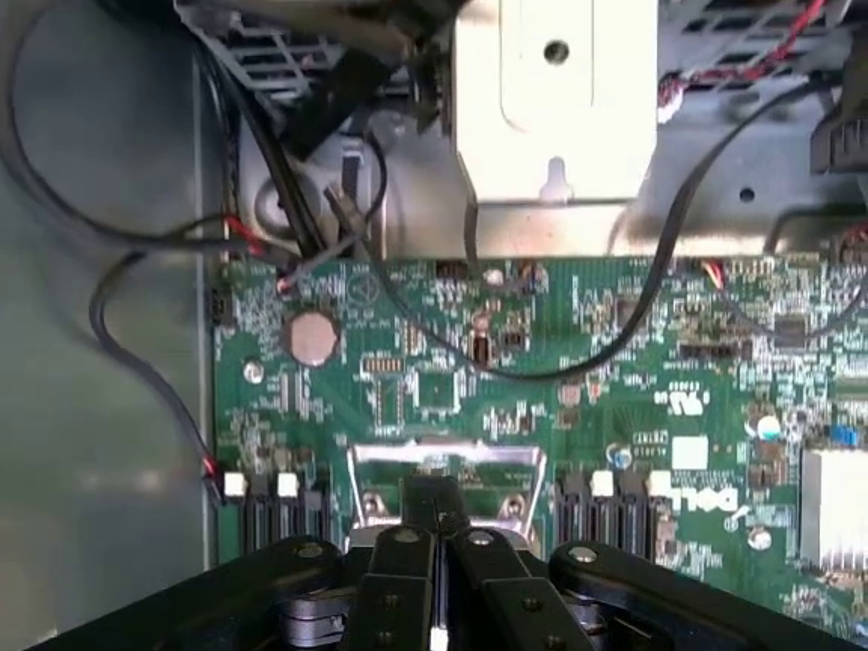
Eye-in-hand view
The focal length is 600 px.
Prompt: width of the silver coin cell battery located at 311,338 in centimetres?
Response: 2.2

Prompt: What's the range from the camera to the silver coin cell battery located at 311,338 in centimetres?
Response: 22.9

